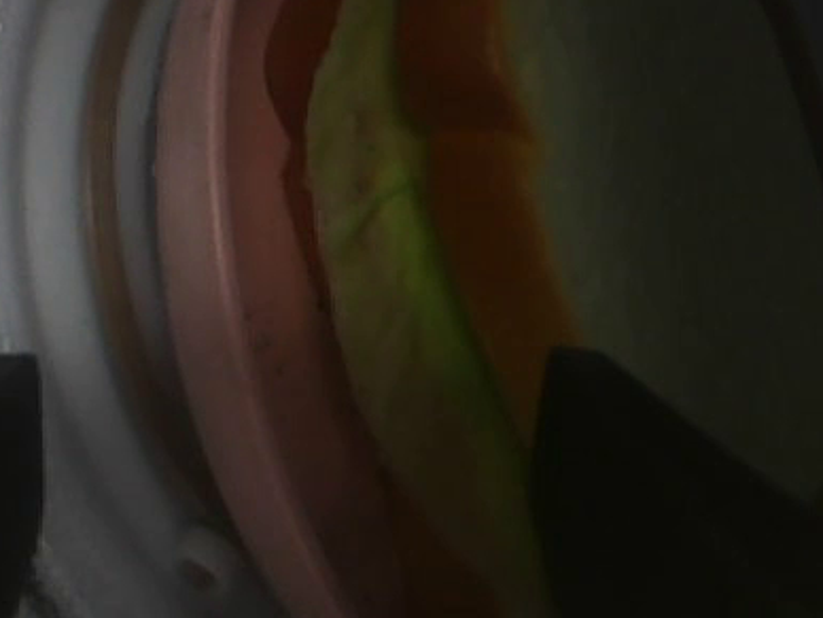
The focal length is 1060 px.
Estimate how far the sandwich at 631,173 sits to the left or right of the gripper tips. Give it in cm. 6.3 centimeters to the right
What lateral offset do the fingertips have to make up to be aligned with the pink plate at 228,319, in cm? 0.8 centimeters to the left
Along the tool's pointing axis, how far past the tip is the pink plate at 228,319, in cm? 3.2 centimeters
